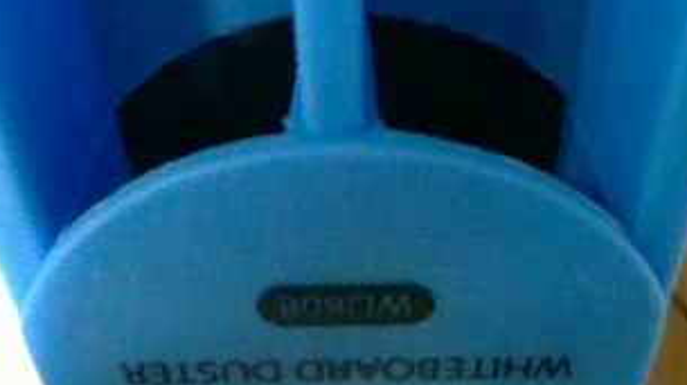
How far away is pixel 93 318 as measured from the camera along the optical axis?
5.9 centimetres

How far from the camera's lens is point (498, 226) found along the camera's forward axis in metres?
0.054

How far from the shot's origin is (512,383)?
0.202ft

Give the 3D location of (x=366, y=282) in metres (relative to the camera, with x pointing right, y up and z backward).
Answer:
(0.002, -0.007, -0.056)

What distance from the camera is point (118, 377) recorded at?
0.203 ft

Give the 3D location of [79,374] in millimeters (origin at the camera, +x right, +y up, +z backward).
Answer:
(-22, -15, -62)

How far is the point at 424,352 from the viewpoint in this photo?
60 millimetres

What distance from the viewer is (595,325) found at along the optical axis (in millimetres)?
58

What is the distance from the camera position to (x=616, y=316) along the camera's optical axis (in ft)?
0.189

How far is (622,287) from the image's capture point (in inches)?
2.21

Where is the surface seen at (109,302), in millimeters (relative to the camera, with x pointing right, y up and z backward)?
(-18, -8, -58)

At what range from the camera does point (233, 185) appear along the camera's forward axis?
52 mm
